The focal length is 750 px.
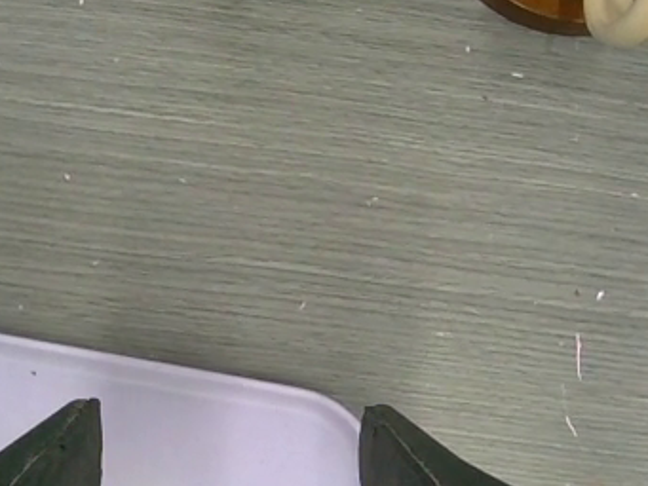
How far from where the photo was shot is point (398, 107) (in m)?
0.301

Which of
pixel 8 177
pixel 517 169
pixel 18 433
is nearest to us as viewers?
pixel 18 433

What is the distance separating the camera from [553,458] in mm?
281

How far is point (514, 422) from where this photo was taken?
282mm

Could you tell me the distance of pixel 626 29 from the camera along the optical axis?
0.823 feet

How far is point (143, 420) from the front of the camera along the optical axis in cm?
26.4

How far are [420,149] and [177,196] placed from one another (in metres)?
0.095

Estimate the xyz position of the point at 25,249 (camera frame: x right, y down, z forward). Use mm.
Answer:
(-113, 2, 274)

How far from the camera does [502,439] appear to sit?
0.280m

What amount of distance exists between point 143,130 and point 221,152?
1.23 inches

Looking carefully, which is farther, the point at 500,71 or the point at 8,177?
the point at 500,71

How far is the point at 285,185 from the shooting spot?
290 mm

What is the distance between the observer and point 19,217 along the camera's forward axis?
276 mm

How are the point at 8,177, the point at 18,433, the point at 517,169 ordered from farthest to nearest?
the point at 517,169 > the point at 8,177 > the point at 18,433

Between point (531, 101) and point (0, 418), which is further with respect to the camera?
point (531, 101)

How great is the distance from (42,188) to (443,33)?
167 millimetres

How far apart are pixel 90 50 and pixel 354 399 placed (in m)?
0.169

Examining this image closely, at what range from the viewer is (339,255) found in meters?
0.287

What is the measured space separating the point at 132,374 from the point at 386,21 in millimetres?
169

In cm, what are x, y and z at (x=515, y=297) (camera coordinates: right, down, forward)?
(7.2, 2.1, 29.1)

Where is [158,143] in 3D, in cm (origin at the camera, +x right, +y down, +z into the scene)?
(-6.4, -3.8, 28.8)

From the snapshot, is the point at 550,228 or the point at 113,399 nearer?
the point at 113,399

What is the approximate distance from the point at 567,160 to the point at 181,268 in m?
0.154
